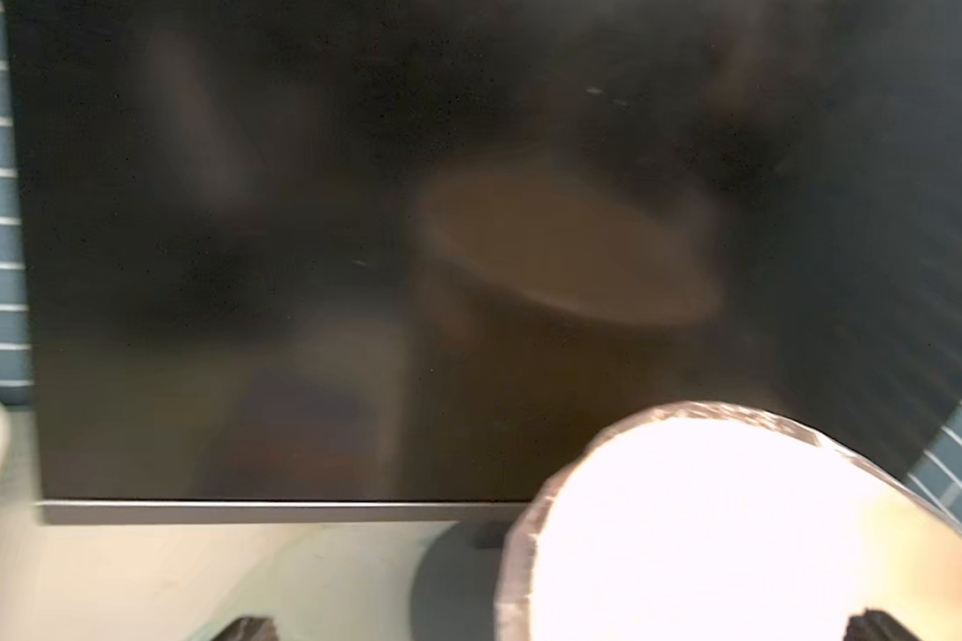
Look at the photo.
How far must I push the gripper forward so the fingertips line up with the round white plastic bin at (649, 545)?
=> 164 mm.
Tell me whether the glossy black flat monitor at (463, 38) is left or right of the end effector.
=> Left.
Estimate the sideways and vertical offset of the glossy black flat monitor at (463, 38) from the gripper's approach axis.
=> 40 mm left, 62 mm up.
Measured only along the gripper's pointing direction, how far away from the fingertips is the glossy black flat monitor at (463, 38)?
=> 195 mm.
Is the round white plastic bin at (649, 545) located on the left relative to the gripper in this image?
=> No.
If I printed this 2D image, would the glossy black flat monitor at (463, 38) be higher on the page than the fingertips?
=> Yes.
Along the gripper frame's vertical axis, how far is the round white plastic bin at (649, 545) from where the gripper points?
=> 175 mm down.
